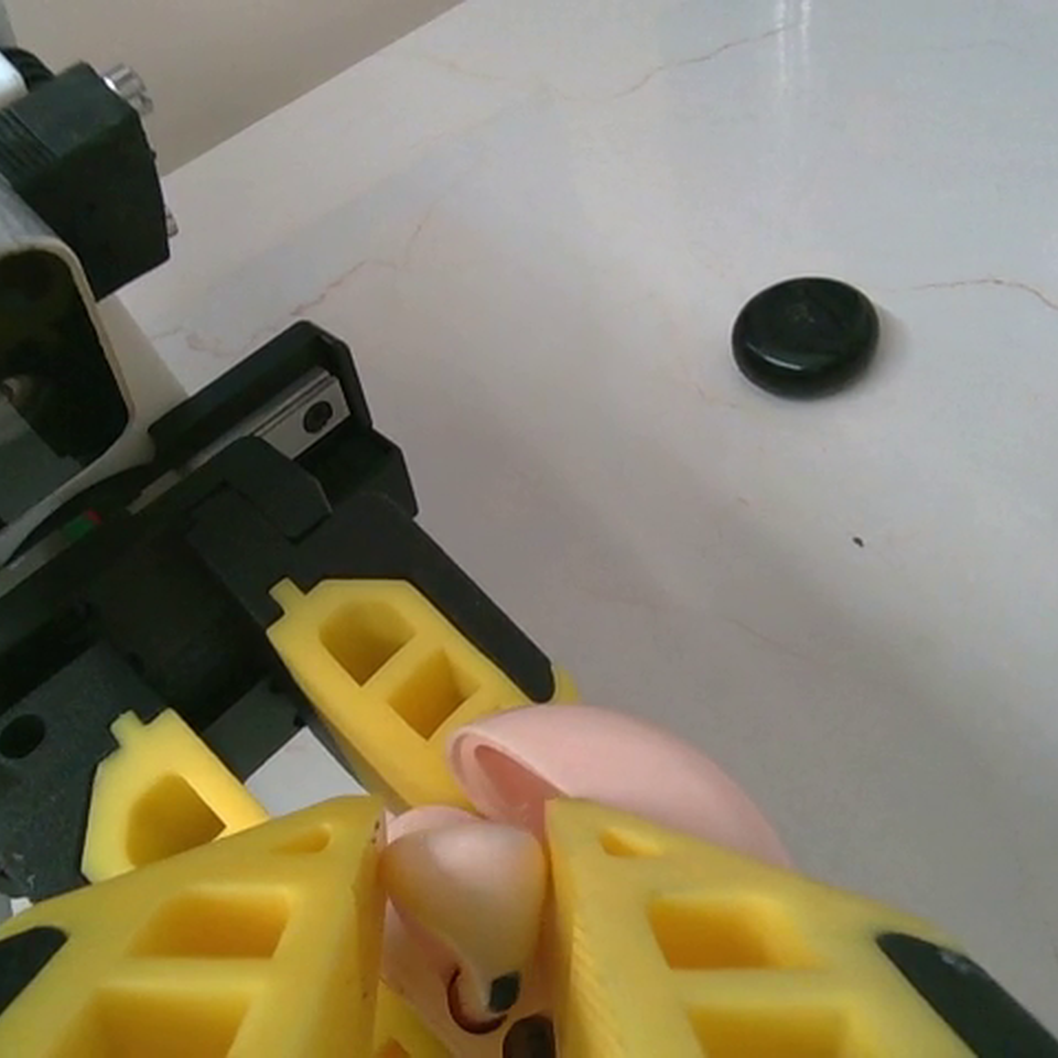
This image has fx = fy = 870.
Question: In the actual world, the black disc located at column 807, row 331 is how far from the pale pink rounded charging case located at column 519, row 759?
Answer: around 0.253 m

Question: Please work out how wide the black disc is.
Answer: around 0.048 m

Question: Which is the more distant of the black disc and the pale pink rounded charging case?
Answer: the black disc

